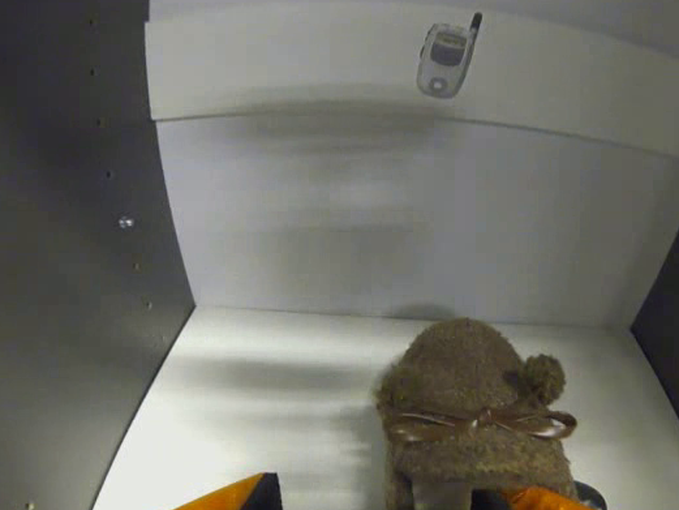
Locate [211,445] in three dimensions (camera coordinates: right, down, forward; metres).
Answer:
(-0.067, 0.107, 0.189)

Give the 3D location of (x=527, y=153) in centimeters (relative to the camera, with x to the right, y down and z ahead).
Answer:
(10.2, -6.8, 21.6)

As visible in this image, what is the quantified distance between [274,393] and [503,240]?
0.562ft

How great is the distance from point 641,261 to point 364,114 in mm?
213

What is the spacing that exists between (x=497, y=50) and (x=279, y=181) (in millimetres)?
148

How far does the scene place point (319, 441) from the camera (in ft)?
0.635

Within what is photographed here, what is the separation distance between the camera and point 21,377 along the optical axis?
135 millimetres

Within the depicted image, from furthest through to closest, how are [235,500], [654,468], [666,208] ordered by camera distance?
[666,208], [654,468], [235,500]

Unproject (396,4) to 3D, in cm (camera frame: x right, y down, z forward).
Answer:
(2.5, -14.8, 18.2)

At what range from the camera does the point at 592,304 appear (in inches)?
10.50

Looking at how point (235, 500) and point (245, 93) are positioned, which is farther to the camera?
point (245, 93)

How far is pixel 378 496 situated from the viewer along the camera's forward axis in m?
0.164

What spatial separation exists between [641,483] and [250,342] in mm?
256

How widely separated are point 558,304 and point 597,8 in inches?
8.90

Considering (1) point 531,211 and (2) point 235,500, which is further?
(1) point 531,211

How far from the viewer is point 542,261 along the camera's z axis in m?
0.253

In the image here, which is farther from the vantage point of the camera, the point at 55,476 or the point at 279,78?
the point at 279,78

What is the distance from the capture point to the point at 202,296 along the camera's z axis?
0.303m

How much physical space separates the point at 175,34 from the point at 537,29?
19.5cm

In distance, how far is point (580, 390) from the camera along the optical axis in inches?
8.72

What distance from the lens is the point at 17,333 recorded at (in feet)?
0.449

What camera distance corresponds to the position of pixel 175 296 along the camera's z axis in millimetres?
278

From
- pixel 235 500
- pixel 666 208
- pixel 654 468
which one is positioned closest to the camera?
pixel 235 500
